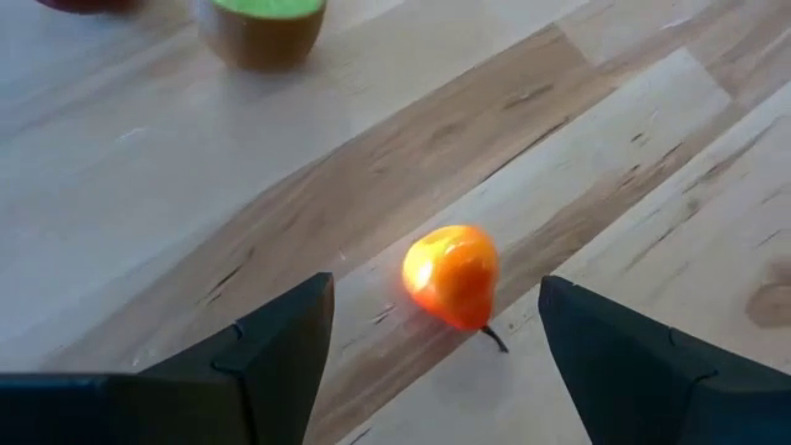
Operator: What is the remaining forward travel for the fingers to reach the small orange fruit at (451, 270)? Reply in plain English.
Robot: The approach depth from the fingertips to the small orange fruit at (451, 270) is about 17 mm.
